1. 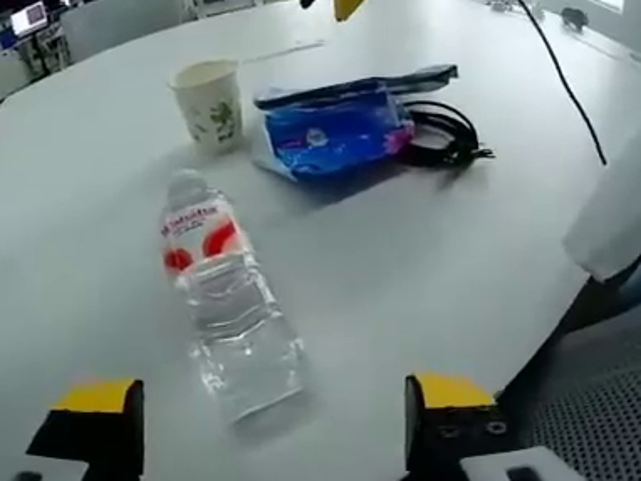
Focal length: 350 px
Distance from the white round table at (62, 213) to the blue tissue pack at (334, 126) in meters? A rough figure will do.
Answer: roughly 0.28 m
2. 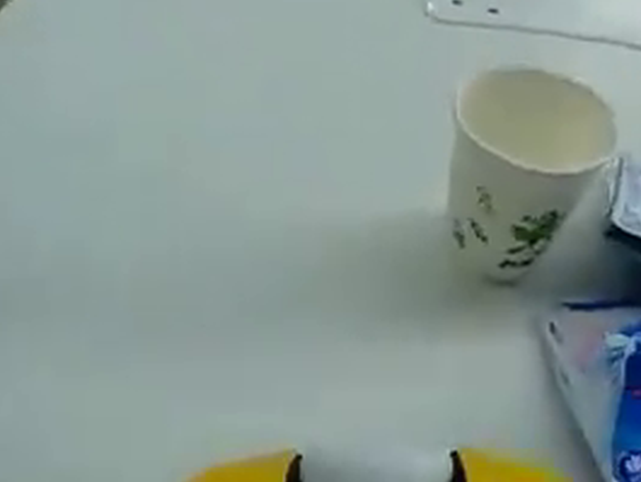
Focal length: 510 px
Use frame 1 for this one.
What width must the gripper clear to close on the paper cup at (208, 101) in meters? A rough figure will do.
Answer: roughly 0.06 m
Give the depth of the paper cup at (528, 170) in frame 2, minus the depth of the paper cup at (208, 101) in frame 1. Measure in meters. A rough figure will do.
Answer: -0.13 m
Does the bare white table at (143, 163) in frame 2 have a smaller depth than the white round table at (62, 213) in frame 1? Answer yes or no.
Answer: yes
